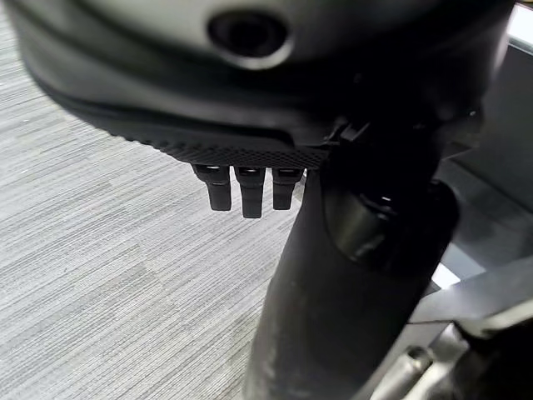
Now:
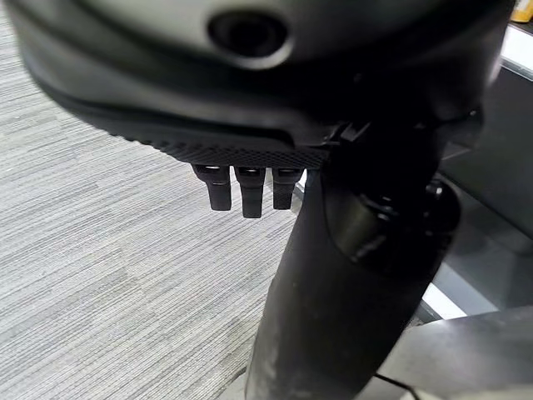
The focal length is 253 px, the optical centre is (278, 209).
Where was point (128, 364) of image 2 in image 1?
[152, 354]
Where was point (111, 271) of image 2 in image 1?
[130, 266]
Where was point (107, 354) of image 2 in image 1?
[132, 345]
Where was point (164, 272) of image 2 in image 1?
[181, 265]
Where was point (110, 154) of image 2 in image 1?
[120, 153]
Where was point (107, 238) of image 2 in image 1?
[124, 235]
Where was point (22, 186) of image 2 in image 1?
[37, 187]
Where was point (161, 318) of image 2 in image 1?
[181, 310]
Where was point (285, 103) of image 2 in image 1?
on the gripper
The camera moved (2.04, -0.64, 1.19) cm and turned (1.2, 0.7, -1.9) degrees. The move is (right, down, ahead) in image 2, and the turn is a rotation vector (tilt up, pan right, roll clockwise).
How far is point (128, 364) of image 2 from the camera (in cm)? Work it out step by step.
Match in image 1: (152, 354)
Lens distortion: small
With the camera's turn undone = (152, 354) rotated by (-1.2, -0.7, 1.9) degrees = (142, 358)
Parallax in x = 142 − 128 = 14 px
Pixels from centre = 142 − 278 = -136 px
Depth = (focal length × move right − pixels from centre × move ahead) ÷ parallax = (253 × 2.04 − (-136) × 1.19) ÷ 14 = (516.12 − (-161.84)) ÷ 14 = 677.96 ÷ 14 = 48.4 cm
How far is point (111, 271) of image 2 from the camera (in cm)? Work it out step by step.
Match in image 1: (130, 266)
Lens distortion: small
With the camera's turn undone = (130, 266) rotated by (-1.2, -0.7, 1.9) degrees = (123, 267)
Parallax in x = 123 − 111 = 12 px
Pixels from centre = 123 − 278 = -155 px
Depth = (focal length × move right − pixels from centre × move ahead) ÷ parallax = (253 × 2.04 − (-155) × 1.19) ÷ 12 = (516.12 − (-184.45)) ÷ 12 = 700.57 ÷ 12 = 58.4 cm
